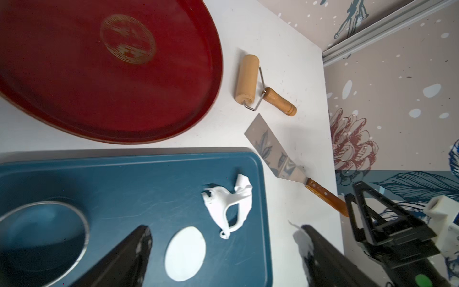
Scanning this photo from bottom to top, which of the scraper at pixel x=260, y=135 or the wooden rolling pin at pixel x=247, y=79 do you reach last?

The wooden rolling pin

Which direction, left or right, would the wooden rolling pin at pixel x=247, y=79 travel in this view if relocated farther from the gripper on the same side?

Right

